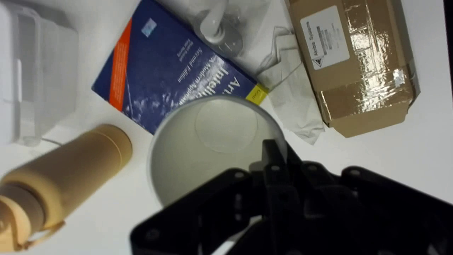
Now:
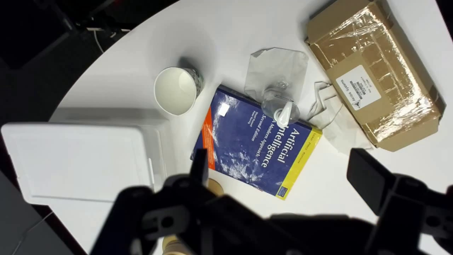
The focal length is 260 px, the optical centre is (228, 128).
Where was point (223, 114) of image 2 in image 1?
[146, 34]
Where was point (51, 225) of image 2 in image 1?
out of view
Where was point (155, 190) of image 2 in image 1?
[19, 111]
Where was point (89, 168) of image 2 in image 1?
out of view
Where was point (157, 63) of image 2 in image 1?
out of view
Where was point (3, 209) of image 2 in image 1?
out of view
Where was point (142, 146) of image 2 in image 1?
[4, 35]
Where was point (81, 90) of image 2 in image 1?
out of view
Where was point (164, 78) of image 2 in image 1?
out of view
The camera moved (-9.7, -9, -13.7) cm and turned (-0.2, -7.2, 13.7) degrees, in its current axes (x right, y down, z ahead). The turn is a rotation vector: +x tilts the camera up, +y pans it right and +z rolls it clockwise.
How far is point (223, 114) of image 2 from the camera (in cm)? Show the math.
Match in image 1: (146, 34)
Lens distortion: small
Without the rotation = (146, 34) rotated by (0.2, 7.2, -13.7) degrees = (161, 54)
Shift in x = 161 - 223 = -62 px
Pixels from centre = 161 - 228 = -67 px
Depth = (focal length * move right - pixels from centre * move ahead) / shift = (260 * (-9.7) - (-67) * (-13.7)) / (-62) = (-2522 - 917.9) / (-62) = -3439.9 / (-62) = 55.5 cm
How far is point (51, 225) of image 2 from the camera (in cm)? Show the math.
Match in image 1: out of view, so can't triangulate
Depth by eye ~ 188.0 cm
